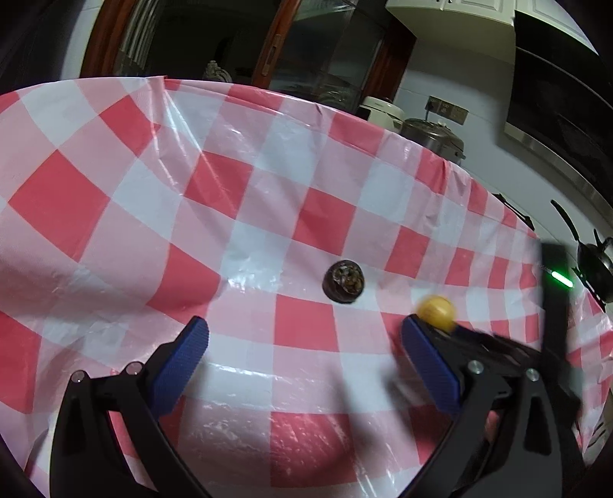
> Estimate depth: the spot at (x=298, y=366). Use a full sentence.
The spot at (x=298, y=366) lies at roughly 16.2 centimeters from the camera.
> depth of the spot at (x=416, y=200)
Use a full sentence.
Relative to the camera, the spot at (x=416, y=200) sits at a depth of 24.5 centimeters.
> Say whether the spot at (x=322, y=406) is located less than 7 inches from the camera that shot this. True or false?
True.
